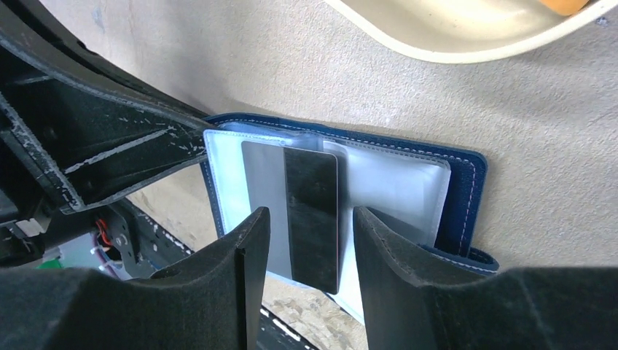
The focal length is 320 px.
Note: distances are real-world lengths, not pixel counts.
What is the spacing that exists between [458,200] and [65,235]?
0.413 meters

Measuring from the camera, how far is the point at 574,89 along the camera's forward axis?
9.4 centimetres

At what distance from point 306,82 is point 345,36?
0.029m

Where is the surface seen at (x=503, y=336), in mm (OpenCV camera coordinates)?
(23, 19, 38)

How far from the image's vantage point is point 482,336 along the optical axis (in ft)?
0.142

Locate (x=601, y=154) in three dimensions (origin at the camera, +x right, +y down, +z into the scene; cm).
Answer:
(8.8, -0.8, 9.6)

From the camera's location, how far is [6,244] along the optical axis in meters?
0.301

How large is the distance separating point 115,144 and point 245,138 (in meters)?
0.062

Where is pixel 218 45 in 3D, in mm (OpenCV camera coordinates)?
(-53, -75, 174)

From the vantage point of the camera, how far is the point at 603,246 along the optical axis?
105 millimetres

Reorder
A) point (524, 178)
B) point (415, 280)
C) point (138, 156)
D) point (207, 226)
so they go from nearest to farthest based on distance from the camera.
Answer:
point (415, 280) < point (524, 178) < point (138, 156) < point (207, 226)

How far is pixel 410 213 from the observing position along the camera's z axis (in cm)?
13.5

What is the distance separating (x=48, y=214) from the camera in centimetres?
14.1

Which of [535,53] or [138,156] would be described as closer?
[535,53]

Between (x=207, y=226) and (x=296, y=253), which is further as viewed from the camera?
(x=207, y=226)

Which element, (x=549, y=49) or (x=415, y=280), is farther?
(x=549, y=49)

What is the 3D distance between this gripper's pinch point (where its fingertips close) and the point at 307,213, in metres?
0.013

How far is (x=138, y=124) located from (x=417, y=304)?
0.152m

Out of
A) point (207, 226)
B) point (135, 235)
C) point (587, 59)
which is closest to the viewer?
point (587, 59)

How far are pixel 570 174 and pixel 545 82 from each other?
0.031 m

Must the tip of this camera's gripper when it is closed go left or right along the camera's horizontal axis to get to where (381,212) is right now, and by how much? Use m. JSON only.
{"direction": "right", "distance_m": 0.032}

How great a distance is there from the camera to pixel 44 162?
0.133m

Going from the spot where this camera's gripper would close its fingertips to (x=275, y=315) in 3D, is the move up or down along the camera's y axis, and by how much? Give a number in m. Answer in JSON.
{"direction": "down", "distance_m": 0.091}

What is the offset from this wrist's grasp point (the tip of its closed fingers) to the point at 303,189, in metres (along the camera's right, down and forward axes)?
(-0.004, -0.010, 0.008)

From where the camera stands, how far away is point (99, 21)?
24.0 centimetres

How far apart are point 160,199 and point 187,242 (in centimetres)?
4.7

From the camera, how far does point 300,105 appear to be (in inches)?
6.18
